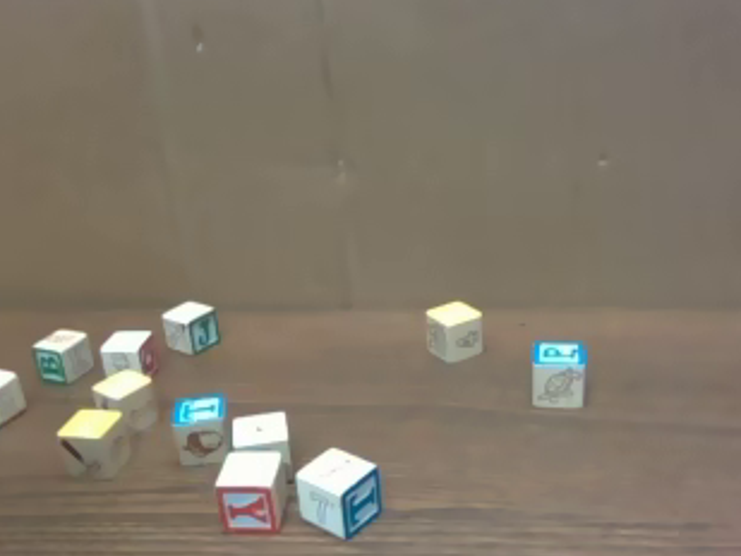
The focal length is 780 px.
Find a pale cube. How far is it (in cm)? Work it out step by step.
Pixel: (339, 475)
Opposite edges: (297, 475), (379, 510)
Size in the image = √((379 - 297)² + (510 - 475)²) = 89 px
Actual size ≈ 4.5 cm
Depth = focal length · actual size / size in the image = 780 · 4.5 / 89 = 39.4 cm
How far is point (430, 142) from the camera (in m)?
0.579
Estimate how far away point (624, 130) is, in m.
0.536
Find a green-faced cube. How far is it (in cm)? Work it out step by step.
Pixel: (63, 353)
Opposite edges: (36, 365), (91, 347)
Size in the image = √((91 - 36)² + (365 - 347)²) = 58 px
Actual size ≈ 4.3 cm
Depth = focal length · actual size / size in the image = 780 · 4.3 / 58 = 57.8 cm
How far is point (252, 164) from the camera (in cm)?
62.6
